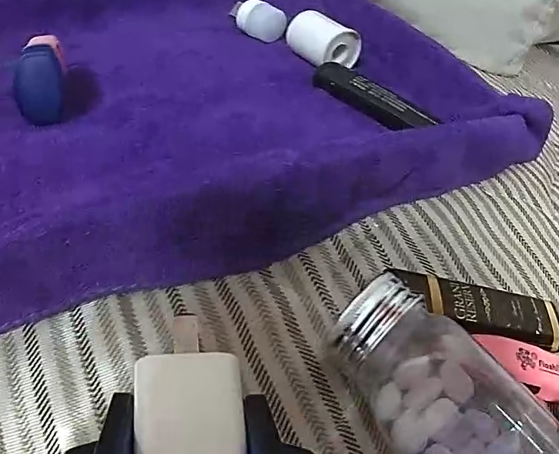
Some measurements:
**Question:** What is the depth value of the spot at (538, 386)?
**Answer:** 5.5 inches.

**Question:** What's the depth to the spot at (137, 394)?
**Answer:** 3.9 inches.

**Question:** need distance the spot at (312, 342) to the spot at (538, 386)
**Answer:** 3.3 inches.

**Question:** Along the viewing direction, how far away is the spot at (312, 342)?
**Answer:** 5.7 inches.

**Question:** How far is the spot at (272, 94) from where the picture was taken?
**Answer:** 9.1 inches.

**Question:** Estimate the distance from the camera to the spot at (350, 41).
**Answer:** 9.7 inches.

